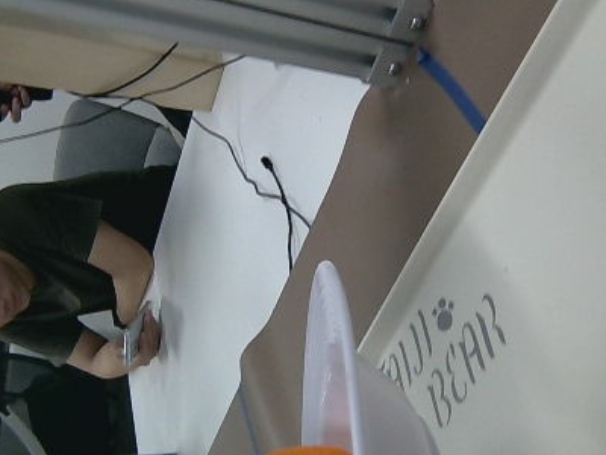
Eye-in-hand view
Prompt: how far is the point at (382, 381) from the point at (305, 276) in real life
Response: 14 inches.

Prompt: Need the farther of the point at (21, 328) and the point at (382, 381) from the camera.
Response: The point at (21, 328).

Prompt: depth of the point at (391, 182)
Response: 19 inches.

Prompt: The point at (202, 132): less than 20 inches from camera? Write 1 for yes and 0 for no.
Response: 0

Prompt: Could you estimate how far the point at (305, 276) is from the camera?
Response: 23 inches.

Prompt: How far does the point at (324, 50) lie from the point of view of this shot?
Response: 18 inches.

Prompt: i need the depth for the point at (431, 143)
Response: 17 inches.

